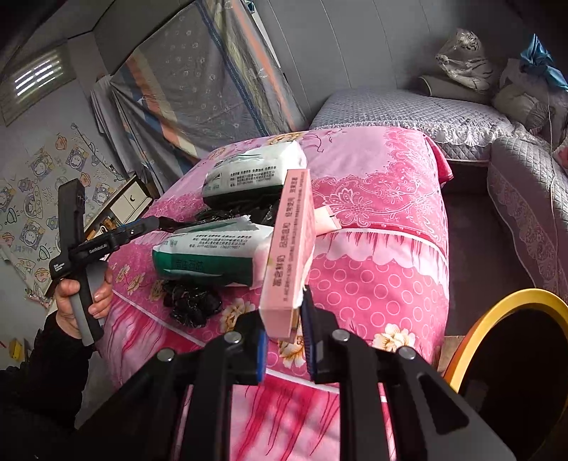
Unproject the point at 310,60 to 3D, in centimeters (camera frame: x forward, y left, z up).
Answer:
(132.3, -22.0, 148.8)

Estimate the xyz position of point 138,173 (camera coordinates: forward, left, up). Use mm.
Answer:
(2094, 1730, 807)

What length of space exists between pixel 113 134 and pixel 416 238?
2836 millimetres

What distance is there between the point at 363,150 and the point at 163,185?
232.5cm

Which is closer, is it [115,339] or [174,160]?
[115,339]

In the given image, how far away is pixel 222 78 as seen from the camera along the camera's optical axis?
1.158 meters

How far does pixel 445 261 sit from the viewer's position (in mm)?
238

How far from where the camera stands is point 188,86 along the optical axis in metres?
1.230

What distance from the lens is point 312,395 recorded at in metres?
0.146

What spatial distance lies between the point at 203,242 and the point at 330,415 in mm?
205

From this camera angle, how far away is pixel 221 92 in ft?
4.079

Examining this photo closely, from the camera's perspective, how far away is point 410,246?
0.223 m

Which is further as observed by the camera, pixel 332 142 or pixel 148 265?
pixel 332 142

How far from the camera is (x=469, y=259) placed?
2.246 ft

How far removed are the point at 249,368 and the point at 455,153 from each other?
1.106 meters

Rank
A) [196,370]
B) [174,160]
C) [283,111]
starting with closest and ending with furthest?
[196,370] < [283,111] < [174,160]

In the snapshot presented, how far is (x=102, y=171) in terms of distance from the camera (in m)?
1.784

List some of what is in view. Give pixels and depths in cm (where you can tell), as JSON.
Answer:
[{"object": "bin", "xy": [497, 305]}, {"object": "flat pink box", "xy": [291, 248], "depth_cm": 10.0}]
